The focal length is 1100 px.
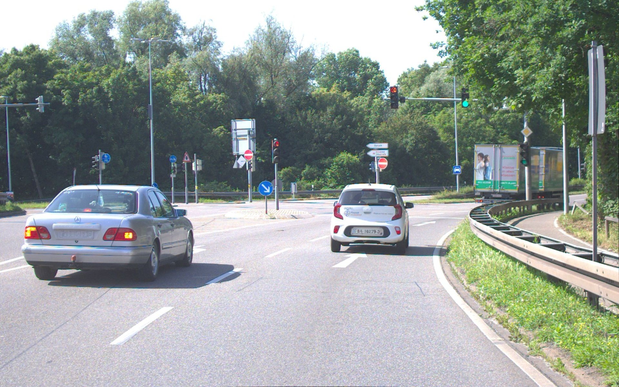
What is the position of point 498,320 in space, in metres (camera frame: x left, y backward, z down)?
(-2.16, -12.50, 1.47)

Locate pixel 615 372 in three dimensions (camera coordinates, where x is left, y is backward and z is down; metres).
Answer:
(-2.25, -8.06, 1.33)

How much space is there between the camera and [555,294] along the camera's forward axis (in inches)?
507

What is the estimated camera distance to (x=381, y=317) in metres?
12.7

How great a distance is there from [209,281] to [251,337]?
633 centimetres

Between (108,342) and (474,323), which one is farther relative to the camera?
(474,323)

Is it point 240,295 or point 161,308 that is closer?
point 161,308

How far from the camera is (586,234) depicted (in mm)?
29570

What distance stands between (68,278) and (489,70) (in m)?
16.4

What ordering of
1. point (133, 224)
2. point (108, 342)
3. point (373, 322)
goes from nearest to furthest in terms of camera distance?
point (108, 342), point (373, 322), point (133, 224)

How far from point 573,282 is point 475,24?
72.5 feet

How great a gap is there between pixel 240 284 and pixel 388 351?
22.4ft

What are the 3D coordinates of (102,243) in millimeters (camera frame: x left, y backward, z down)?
(2760, -14876, 729)

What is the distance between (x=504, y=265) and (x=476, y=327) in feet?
14.7

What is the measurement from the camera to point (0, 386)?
8390mm

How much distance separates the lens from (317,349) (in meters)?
10.3

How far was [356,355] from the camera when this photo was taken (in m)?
10.1

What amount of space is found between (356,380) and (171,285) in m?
8.26

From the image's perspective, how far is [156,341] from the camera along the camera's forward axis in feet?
35.2

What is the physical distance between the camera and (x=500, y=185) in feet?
200

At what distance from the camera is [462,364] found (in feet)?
31.4

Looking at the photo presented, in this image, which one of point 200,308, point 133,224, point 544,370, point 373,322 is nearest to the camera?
point 544,370

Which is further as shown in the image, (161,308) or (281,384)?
(161,308)
